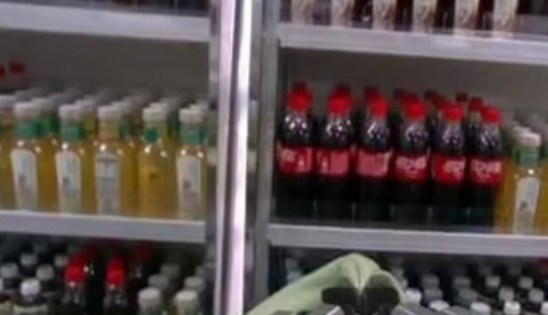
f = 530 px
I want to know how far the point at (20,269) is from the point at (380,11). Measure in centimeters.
88.7 centimeters.
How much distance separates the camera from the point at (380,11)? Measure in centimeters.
94.9 centimeters.
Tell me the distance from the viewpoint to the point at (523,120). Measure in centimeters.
111.8 centimeters.
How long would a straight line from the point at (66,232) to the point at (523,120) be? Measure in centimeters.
96.4 centimeters.
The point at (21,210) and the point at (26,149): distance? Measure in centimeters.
11.3 centimeters.
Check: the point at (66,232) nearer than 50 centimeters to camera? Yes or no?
No.
